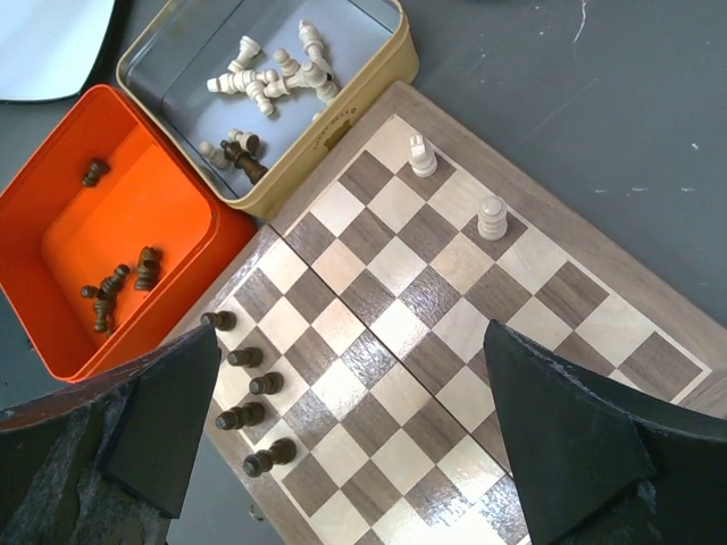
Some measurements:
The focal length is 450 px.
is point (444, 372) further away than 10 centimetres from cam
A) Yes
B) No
A
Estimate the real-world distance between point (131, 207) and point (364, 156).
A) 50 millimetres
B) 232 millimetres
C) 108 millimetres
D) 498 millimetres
B
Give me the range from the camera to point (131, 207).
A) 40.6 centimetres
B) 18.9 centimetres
A
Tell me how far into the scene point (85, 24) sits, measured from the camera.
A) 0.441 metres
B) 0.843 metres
A
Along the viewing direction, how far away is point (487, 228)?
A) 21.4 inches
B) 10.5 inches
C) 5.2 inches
B
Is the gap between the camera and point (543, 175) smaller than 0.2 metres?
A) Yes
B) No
B
